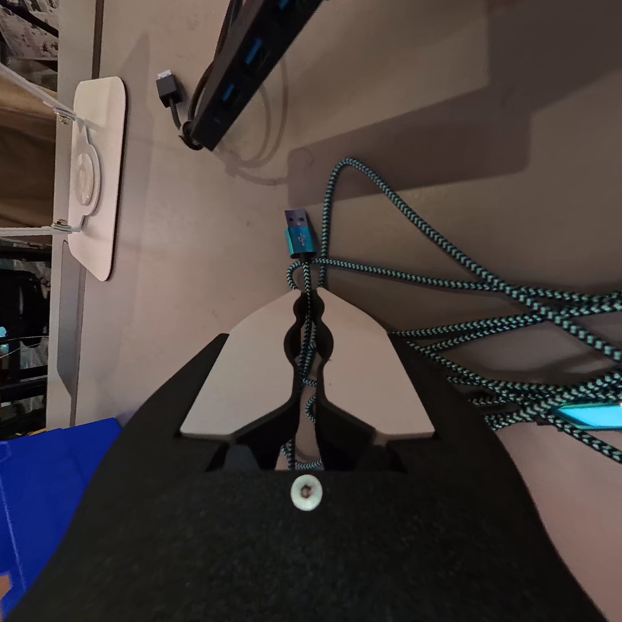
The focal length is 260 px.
Seen from the camera, the surface at <437, 147> lies at a depth of 11.2 centimeters.
The additional distance from the camera to the surface at <345, 108>, beyond the surface at <512, 427>, is 3.2 centimeters.
The camera sees the surface at <171, 415> at a depth of 6.7 centimeters.
Along the camera's viewing axis, the surface at <145, 315> is 27.8 centimeters out.
The surface at <408, 551> is at a depth of 4.2 centimeters.
The distance from the camera to the surface at <608, 55> comes out to 8.3 centimeters.
